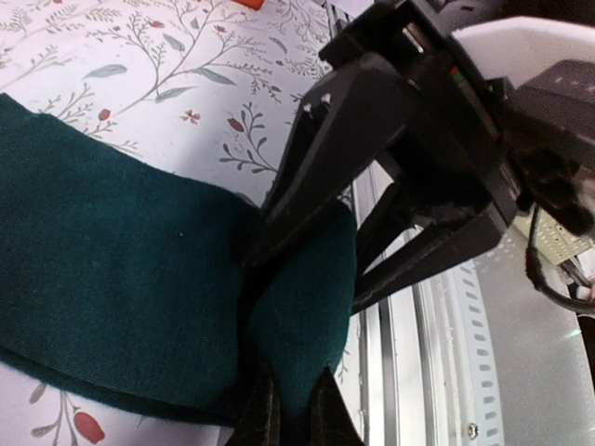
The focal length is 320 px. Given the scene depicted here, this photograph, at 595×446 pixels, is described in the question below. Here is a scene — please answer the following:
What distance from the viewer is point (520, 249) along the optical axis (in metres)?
0.329

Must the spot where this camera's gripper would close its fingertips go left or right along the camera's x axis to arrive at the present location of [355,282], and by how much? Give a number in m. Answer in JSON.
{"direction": "right", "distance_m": 0.022}

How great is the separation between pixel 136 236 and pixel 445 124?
10.5 cm

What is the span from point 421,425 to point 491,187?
0.380 ft

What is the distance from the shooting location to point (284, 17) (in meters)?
0.308

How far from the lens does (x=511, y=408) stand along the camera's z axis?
0.164 metres

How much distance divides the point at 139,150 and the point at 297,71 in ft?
0.541

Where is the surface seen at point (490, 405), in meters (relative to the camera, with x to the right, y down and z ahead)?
(0.127, 0.121, 0.154)

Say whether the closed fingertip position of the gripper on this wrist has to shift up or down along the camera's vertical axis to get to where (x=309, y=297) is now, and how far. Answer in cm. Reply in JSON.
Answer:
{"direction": "up", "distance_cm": 2.8}

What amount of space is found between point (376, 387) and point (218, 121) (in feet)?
0.500

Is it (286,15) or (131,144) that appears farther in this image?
(286,15)

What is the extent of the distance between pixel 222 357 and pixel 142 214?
0.056 metres

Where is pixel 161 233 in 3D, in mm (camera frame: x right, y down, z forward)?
(-47, 5, 104)

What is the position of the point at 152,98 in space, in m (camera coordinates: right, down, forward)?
(-0.072, -0.061, 0.143)

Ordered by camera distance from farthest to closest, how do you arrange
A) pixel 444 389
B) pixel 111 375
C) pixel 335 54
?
pixel 444 389 > pixel 335 54 > pixel 111 375

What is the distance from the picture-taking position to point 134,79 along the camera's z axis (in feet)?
0.470

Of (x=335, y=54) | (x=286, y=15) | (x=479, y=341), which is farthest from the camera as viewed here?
(x=286, y=15)

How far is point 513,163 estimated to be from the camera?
3.76 inches

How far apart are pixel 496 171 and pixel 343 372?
9.8 centimetres

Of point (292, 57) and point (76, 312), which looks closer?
point (76, 312)

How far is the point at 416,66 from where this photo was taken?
0.080 m

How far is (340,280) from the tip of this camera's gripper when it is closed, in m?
0.036

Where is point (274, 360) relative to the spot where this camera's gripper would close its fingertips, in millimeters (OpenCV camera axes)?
(-6, -13, -12)

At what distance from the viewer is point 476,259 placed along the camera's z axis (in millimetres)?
236

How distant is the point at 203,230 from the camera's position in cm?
11.5

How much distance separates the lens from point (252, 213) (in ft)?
0.433

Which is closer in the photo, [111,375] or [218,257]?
[111,375]
